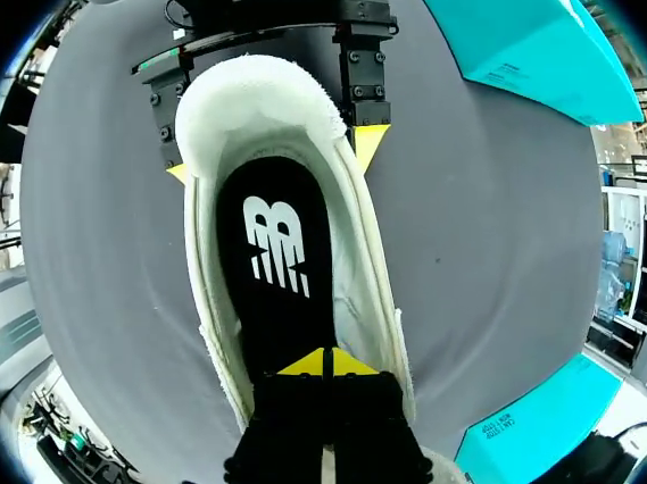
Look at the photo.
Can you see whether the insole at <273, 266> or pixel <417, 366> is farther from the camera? Pixel <417, 366>.
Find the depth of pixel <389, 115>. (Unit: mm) 112 mm.
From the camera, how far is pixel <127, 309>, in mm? 164 mm.
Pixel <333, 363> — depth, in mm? 92 mm.
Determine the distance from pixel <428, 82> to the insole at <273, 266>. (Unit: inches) 7.5 in.
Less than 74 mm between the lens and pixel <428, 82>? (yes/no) No.
